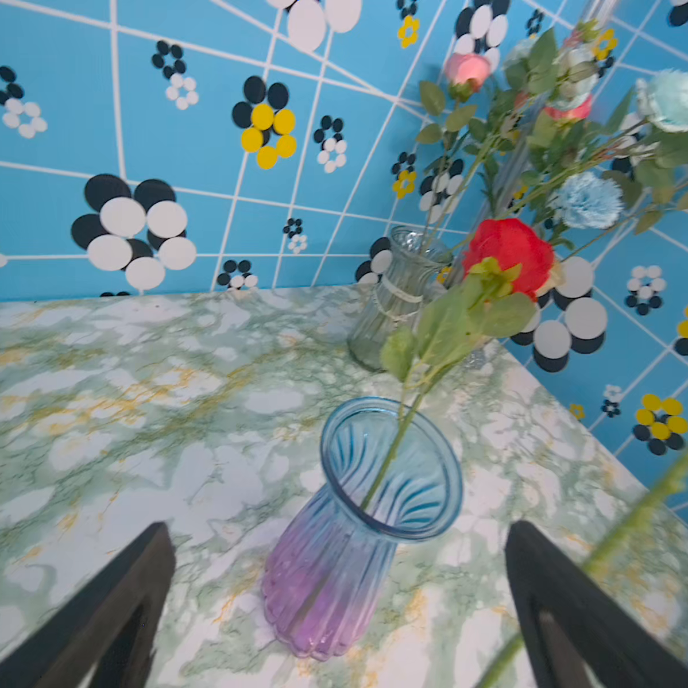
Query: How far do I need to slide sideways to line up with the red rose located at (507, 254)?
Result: 5.9 inches to the right
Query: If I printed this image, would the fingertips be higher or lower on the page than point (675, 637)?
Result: higher
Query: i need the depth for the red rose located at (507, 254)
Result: ~13.1 inches
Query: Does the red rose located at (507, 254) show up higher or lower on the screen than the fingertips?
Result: higher
